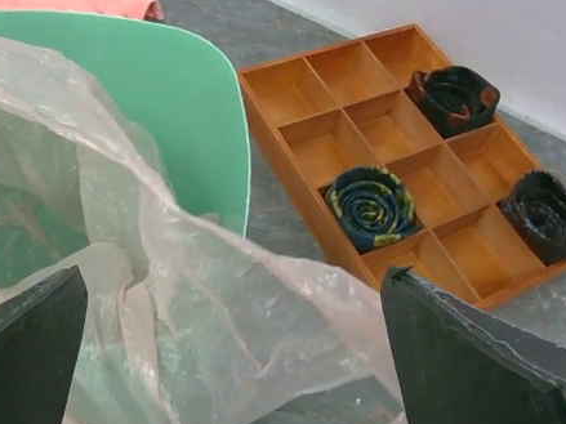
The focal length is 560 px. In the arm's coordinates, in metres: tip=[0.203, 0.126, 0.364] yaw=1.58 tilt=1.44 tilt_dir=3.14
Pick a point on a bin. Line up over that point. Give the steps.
Bin: at (170, 74)
Where the gripper would land: (208, 371)
Gap right in the image ~ -0.027 m
Gap up in the image ~ 0.197 m
Image right, in the arm's axes = (cos(yaw), sin(yaw)) = (cos(1.58), sin(1.58)) = (-0.009, 1.000)
Image up, in the arm's axes = (-sin(yaw), cos(yaw)) = (-1.000, -0.009)
Move = gap right * image right + gap up * image up = -0.027 * (-0.009, 1.000) + 0.197 * (-1.000, -0.009) = (-0.197, -0.029) m
New position = tip + move = (0.203, 0.126) + (-0.197, -0.029) = (0.006, 0.097) m
Length of the move = sqrt((-0.197)**2 + (-0.029)**2) = 0.199 m
Lined up before moving (within 0.02 m)? 0.199 >= 0.02, so no
